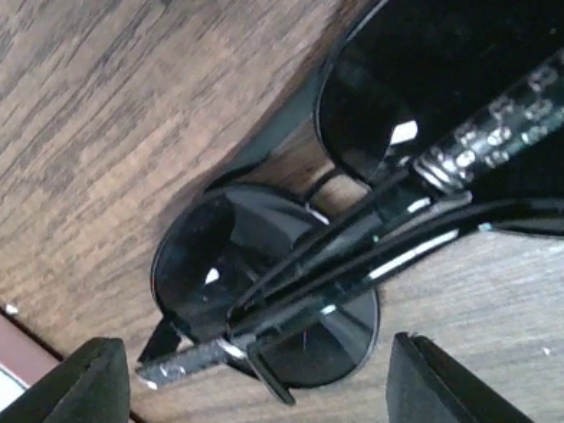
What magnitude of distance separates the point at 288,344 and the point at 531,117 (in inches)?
3.51

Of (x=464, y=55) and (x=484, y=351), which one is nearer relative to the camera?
(x=464, y=55)

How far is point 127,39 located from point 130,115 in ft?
0.060

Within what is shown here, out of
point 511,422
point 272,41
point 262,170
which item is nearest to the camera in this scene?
point 511,422

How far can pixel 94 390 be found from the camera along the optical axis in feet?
0.252

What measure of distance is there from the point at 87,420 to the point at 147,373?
0.065 meters

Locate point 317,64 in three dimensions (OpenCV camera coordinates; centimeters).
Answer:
(0.6, -2.4, 9.2)

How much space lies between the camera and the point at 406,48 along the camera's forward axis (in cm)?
7.9

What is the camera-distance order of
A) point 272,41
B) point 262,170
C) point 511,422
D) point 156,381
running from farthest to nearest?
point 156,381 > point 262,170 > point 272,41 > point 511,422

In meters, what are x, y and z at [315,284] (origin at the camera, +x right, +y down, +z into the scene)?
(0.005, 0.012, 0.094)

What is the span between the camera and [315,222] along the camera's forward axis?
11.0 cm

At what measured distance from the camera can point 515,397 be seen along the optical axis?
0.440ft

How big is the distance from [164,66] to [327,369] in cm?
8.2

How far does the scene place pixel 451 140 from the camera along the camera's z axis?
0.224ft

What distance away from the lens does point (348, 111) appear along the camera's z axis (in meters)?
0.090

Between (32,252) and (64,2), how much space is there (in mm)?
93

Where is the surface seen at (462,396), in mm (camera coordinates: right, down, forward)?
(22, 23, 72)

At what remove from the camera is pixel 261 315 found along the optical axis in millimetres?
103

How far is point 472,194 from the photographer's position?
0.245 ft

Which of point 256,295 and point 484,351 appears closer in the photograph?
point 256,295

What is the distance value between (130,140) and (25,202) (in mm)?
51

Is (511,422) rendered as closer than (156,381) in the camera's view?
Yes

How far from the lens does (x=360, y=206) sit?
3.26 inches
